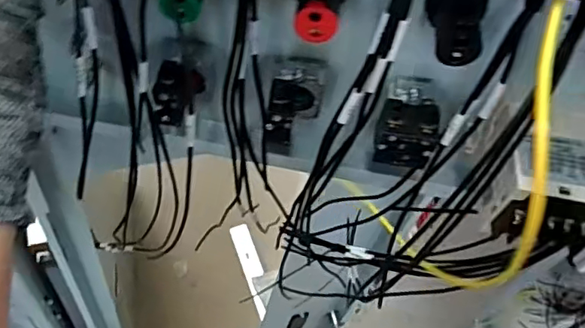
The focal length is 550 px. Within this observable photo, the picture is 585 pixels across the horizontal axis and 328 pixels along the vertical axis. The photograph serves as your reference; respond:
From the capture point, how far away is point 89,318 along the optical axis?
708 millimetres

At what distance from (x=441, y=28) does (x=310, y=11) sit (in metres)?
0.063

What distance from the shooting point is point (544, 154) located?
23.2 centimetres

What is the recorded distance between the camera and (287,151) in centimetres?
38.2

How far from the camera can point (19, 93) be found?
0.219 metres

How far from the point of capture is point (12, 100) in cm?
21.6

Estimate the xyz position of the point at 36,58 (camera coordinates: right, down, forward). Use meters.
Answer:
(-0.112, -0.046, 0.229)

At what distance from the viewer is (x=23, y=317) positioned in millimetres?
715

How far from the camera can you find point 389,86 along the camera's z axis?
32.9cm

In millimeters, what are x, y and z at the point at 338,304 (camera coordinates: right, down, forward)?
(85, 275, 1091)

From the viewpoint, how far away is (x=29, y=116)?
0.733ft

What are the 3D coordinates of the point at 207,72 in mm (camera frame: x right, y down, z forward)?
(-52, -55, 330)

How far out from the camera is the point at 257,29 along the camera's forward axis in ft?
1.019
